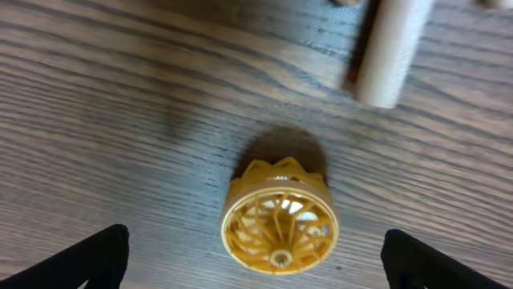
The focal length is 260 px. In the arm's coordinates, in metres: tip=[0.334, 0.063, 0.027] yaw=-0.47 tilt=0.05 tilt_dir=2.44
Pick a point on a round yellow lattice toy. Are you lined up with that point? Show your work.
Round yellow lattice toy: pixel (280, 225)
Spot straight below the gripper: (256, 217)
Offset right in the image ≈ 0.009 m
Offset up in the image ≈ -0.003 m
Image right, in the arm's axes = (cos(yaw), sin(yaw)) = (cos(-0.47), sin(-0.47)) = (0.892, -0.453)
Image up, in the arm's axes = (-sin(yaw), cos(yaw)) = (0.453, 0.892)
Move = offset right × image right + offset up × image up = 0.009 × (0.892, -0.453) + (-0.003) × (0.453, 0.892) = (0.007, -0.007) m
Target = tip + move = (0.334, 0.063) + (0.007, -0.007) = (0.341, 0.056) m
Length of the move = √(0.007² + (-0.007)²) = 0.010 m
Lined up (within 0.02 m)? 0.010 < 0.02, so yes
